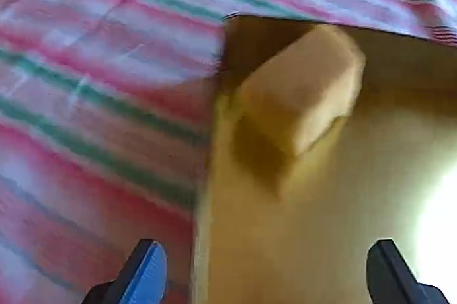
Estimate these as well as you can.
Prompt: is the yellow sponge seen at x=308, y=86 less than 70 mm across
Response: Yes.

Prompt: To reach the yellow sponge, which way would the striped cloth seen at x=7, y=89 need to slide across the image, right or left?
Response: right

